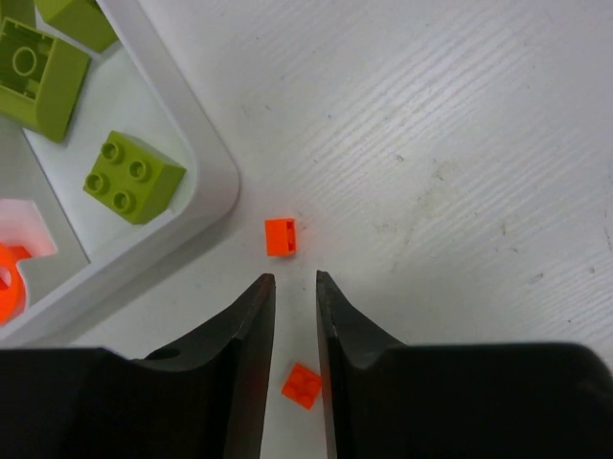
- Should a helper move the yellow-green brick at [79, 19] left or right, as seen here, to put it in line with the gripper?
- Right
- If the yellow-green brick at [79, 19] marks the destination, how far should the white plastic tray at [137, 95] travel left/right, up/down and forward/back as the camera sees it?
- 0.017 m to the left / 0.027 m up / 0.020 m back
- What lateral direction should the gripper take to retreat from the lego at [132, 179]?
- Right
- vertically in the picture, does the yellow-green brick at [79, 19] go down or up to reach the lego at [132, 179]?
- Down
